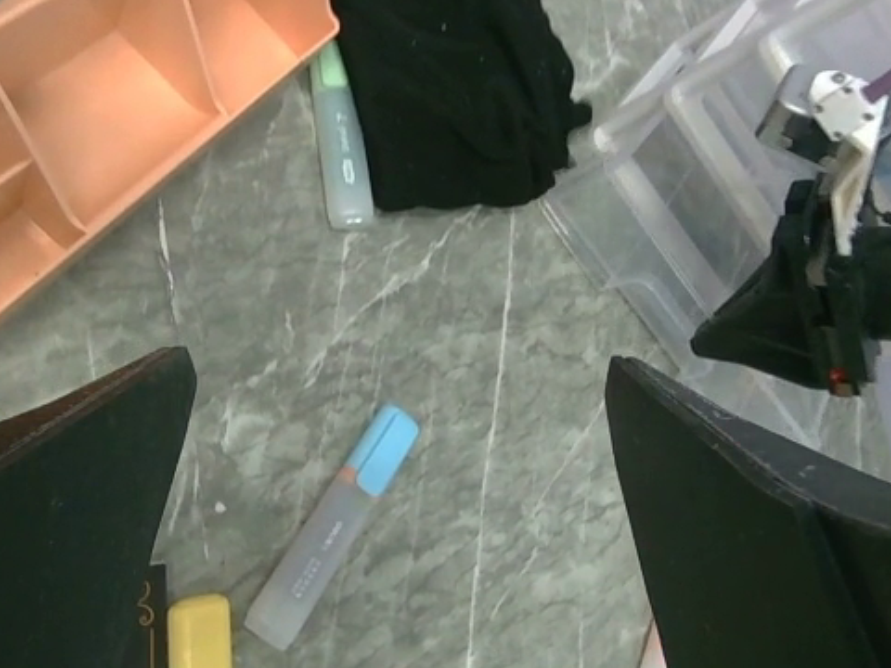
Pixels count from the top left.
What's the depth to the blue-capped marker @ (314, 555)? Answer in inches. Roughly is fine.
about 12 in
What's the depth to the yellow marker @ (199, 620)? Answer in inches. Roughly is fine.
about 11 in
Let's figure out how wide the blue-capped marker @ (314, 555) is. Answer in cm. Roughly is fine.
about 2 cm
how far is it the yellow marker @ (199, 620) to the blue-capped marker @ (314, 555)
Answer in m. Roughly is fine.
about 0.05 m
